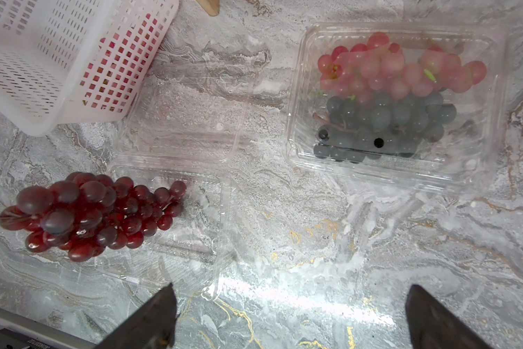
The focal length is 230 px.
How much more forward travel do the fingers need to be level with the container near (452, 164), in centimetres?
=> 15.4 centimetres
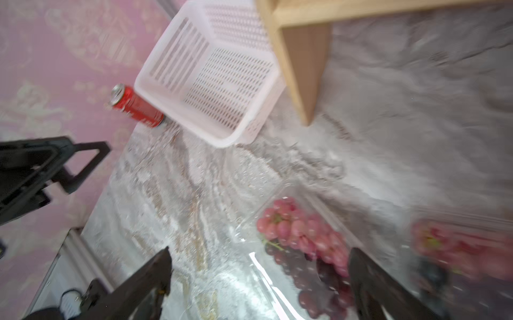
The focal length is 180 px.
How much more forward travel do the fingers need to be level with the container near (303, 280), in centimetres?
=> 7.3 centimetres
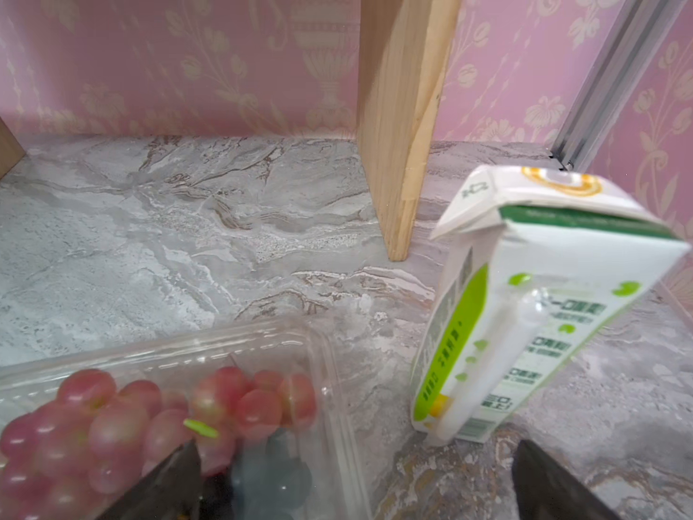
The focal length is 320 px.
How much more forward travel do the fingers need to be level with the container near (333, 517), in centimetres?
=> 2.9 centimetres
